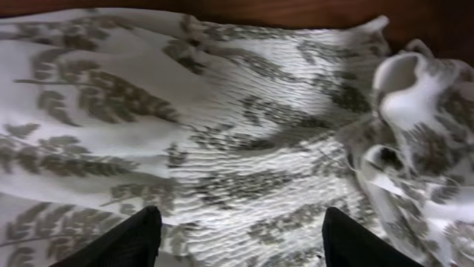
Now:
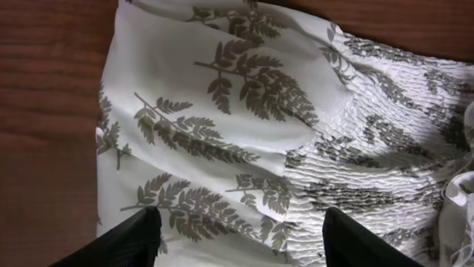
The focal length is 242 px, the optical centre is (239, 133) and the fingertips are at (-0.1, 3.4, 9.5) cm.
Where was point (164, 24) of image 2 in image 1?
out of view
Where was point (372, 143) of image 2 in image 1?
[258, 125]
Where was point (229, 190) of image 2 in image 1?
[104, 205]
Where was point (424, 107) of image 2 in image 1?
[308, 79]
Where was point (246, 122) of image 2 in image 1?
[105, 130]
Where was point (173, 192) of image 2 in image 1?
[54, 220]
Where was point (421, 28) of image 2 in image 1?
[290, 4]
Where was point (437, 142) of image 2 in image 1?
[332, 110]
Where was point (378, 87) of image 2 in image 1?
[246, 68]
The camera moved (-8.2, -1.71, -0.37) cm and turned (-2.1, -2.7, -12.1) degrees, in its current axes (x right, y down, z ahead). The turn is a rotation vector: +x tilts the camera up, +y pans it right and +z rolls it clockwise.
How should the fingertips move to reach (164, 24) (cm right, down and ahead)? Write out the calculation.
Same point in image 1: out of view, so can't triangulate
Depth ≈ 15.4 cm
Right of the camera = (x - centre x) · depth / focal length = (164 - 239) · 15.4 / 242 = -4.8 cm
Down from the camera = (y - centre y) · depth / focal length = (24 - 133) · 15.4 / 242 = -6.9 cm
Offset = (right, down, depth) - fingertips = (-4.8, -6.9, 15.4) - (-0.1, 3.4, 9.5) = (-4.7, -10.3, 5.9) cm
Between the fingers? no
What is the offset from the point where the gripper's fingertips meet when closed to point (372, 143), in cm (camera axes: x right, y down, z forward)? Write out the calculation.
Same point in image 1: (258, 125)
Lens distortion: small
With the camera's turn undone = (258, 125) rotated by (2.1, 2.7, 12.1) degrees = (272, 122)
Parallax in x = 272 - 372 = -100 px
Pixels from centre = 272 - 239 = 33 px
Depth = (focal length · move right - pixels from centre · move ahead) / parallax = (242 · (-8.2) - 33 · (-0.37)) / (-100) = (-1984.4 - (-12.21)) / (-100) = -1972.19 / (-100) = 19.7 cm
Right of the camera ≈ 11.0 cm
Down from the camera ≈ 0.8 cm
Offset = (right, down, depth) - fingertips = (11.0, 0.8, 19.7) - (-0.1, 3.4, 9.5) = (11.1, -2.6, 10.2) cm
Between the fingers? no
